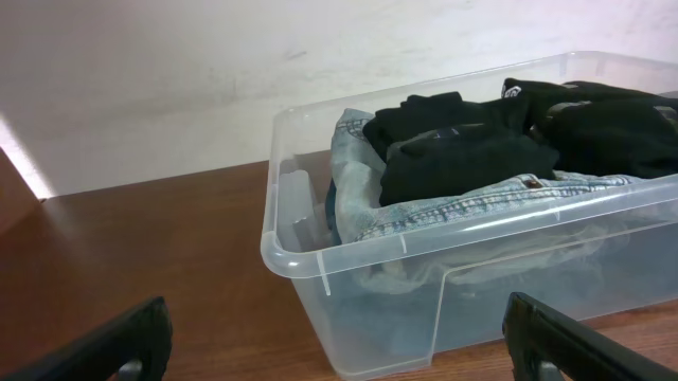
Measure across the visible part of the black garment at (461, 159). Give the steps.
Real size ≈ 10.8 cm
Edges: (384, 171), (544, 147)
Apparent size = √((544 - 384)² + (171 - 147)²) = 162 px
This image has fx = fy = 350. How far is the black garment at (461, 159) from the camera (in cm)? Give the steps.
Depth = focal length · real size / apparent size = 350 · 10.8 / 162 = 23.3 cm
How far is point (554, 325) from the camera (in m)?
0.074
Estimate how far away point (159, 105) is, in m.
0.569
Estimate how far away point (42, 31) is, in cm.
50.5
